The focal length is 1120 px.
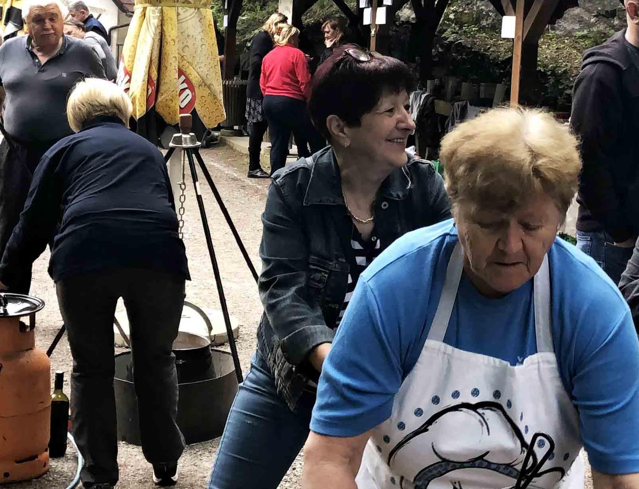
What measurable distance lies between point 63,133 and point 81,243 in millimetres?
2126

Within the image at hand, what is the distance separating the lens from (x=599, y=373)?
6.01 ft

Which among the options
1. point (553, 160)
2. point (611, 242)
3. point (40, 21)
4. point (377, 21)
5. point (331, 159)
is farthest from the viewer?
point (377, 21)

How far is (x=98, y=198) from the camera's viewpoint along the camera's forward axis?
4269mm

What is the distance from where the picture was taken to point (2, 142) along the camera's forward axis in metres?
7.12

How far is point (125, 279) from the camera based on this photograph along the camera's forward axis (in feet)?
14.2

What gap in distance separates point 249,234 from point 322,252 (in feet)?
24.1

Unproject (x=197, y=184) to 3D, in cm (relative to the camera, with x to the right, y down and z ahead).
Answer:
(-62, -31, 583)

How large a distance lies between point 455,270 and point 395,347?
16 cm

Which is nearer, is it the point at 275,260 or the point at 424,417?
the point at 424,417

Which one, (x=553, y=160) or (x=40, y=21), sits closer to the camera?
(x=553, y=160)

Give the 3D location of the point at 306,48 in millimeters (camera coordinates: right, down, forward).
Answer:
(-214, -3293, 18744)

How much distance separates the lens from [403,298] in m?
1.85

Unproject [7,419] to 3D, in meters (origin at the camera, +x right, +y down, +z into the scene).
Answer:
(-1.28, 0.71, 4.93)

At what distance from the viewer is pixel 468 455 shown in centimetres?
186

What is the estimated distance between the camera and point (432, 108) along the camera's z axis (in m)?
14.5

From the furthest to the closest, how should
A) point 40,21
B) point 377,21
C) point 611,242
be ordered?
point 377,21 → point 40,21 → point 611,242

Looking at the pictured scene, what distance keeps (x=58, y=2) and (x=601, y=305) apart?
5.08 metres

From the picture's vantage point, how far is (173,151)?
18.1 ft

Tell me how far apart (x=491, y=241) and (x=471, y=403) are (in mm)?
275

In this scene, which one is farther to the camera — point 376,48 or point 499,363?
point 376,48

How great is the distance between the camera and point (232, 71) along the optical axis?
63.4ft

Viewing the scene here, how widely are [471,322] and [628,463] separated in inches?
13.7
